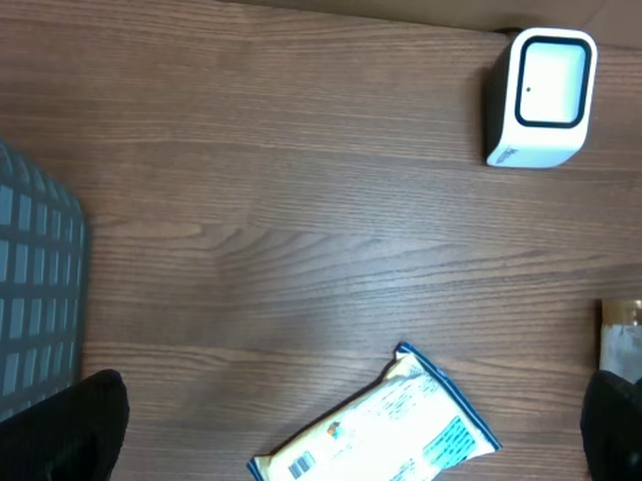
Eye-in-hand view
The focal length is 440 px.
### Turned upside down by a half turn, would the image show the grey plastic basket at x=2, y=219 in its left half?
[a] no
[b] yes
a

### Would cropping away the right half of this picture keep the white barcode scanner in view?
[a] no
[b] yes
a

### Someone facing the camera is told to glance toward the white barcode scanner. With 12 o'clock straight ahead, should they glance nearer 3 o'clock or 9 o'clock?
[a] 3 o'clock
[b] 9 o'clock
b

